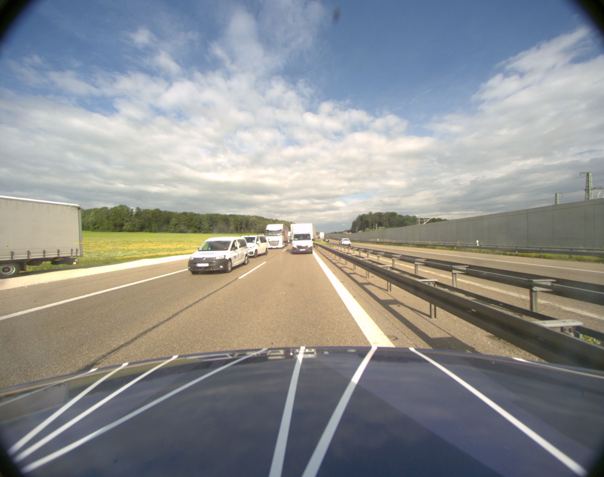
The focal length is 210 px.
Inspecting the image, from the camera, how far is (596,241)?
1804 centimetres

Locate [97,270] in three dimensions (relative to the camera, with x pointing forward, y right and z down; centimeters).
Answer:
(1358, -1316, 189)

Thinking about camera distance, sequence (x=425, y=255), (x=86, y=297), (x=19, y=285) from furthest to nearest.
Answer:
1. (x=425, y=255)
2. (x=19, y=285)
3. (x=86, y=297)

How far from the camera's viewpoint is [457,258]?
17.0 metres

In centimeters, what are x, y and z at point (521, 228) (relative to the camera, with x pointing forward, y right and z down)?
(2425, 2497, -137)

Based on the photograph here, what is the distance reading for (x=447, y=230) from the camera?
36.0 m

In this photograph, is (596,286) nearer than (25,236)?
Yes

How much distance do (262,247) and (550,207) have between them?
2899 centimetres

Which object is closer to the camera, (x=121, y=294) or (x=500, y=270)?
(x=121, y=294)

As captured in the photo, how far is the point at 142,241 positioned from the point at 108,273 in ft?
248

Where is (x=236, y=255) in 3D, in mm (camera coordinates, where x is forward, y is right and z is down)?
(11255, -3547, 774)

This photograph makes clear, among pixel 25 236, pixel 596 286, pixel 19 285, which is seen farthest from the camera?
pixel 25 236

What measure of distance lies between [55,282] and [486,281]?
16.7 m

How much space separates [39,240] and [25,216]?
136cm

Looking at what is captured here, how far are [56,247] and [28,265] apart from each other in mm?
1517

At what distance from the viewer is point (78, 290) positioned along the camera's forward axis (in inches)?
305

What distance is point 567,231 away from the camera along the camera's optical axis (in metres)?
20.0

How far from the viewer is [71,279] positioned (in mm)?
10419

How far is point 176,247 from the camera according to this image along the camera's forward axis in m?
54.9

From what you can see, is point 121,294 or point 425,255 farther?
point 425,255

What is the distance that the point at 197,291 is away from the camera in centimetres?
714

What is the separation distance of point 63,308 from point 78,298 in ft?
4.01

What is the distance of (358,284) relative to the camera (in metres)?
7.52
